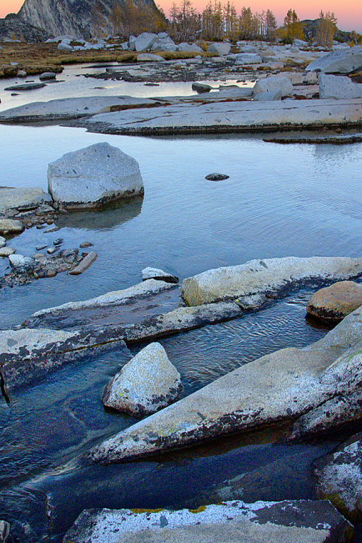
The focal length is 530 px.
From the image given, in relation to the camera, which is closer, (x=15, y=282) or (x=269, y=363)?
(x=269, y=363)

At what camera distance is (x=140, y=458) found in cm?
422

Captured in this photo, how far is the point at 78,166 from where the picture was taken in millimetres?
11264

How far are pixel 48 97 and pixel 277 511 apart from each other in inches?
1097

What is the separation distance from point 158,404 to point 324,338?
180 centimetres

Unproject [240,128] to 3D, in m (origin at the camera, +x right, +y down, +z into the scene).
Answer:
(2.11, -5.07, 18.75)

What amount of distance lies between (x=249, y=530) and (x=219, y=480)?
69 cm

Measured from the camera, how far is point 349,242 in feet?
29.1

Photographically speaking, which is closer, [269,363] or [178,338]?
[269,363]

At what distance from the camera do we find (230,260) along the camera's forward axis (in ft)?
27.3

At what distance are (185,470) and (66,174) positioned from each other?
828cm

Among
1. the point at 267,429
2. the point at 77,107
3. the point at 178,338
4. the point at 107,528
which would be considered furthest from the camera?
the point at 77,107

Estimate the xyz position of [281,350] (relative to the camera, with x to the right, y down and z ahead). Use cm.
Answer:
(99, 78, 530)

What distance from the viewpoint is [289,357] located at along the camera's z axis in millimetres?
5126

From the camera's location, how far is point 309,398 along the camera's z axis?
15.0 ft

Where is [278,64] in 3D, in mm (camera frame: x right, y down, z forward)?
(7778, -16563, 42324)

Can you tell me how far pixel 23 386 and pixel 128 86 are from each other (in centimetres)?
2965

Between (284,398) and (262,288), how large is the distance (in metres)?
2.44

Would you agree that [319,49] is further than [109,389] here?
Yes

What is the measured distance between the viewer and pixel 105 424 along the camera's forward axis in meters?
4.72

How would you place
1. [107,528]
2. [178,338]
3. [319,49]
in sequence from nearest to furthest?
[107,528] < [178,338] < [319,49]

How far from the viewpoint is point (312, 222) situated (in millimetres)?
9860

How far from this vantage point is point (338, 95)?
20868mm
